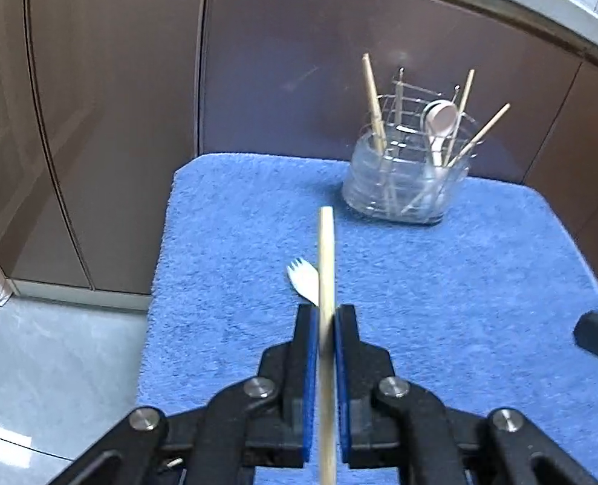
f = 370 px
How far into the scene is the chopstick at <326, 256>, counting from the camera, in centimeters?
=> 13.4 cm.
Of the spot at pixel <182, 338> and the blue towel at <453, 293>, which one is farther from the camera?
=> The blue towel at <453, 293>, I'd say.
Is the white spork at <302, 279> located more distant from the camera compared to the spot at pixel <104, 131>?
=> No.
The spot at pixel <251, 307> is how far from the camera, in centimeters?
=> Looks like 34.4 cm.
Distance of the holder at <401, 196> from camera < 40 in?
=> Yes.
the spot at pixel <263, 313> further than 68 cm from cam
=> No.
